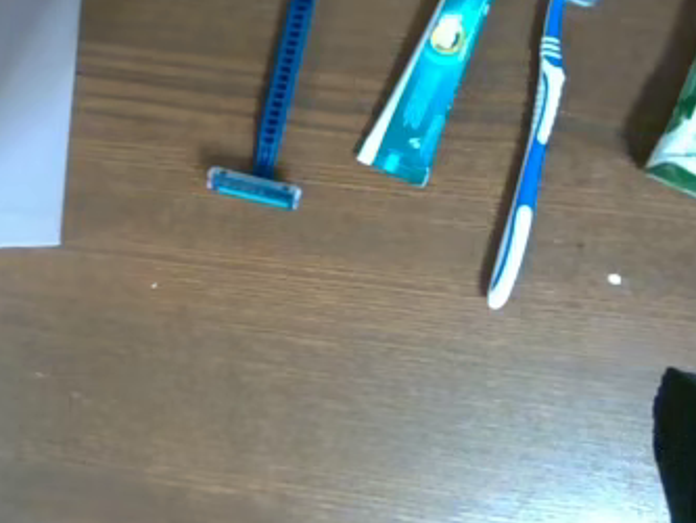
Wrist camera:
- gap between jaw tips and the toothpaste tube at (400,145)? Use mm.
- 240 millimetres, roughly.
- gap between jaw tips and the blue razor at (256,187)? Use mm.
- 230 millimetres, roughly.
